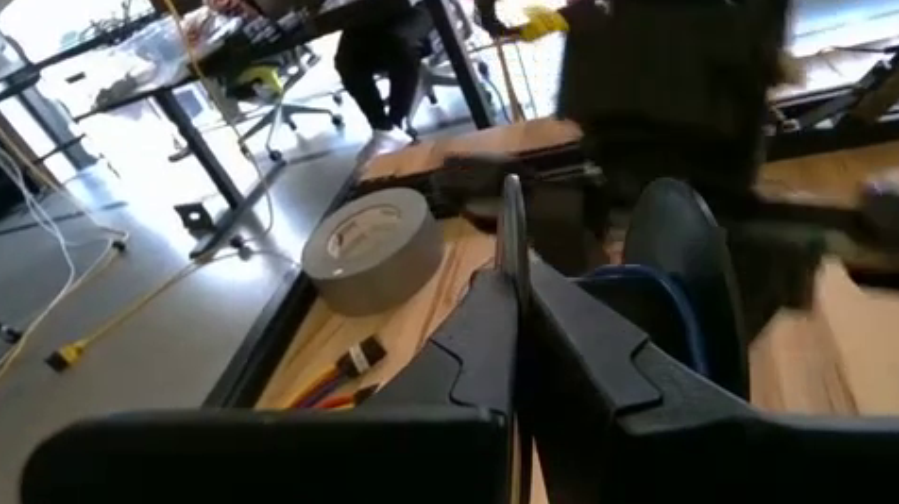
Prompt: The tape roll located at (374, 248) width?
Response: I'd estimate 12.3 cm.

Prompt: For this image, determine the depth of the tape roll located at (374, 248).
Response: Maybe 57.3 cm.

